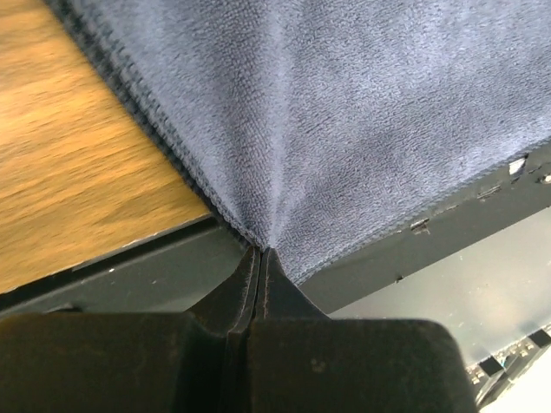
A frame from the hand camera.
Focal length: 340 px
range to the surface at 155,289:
17 centimeters
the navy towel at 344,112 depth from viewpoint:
15 centimeters
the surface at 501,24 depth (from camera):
16 centimeters
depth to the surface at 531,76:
18 centimeters
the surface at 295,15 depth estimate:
12 centimeters
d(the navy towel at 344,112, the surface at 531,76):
11 centimeters
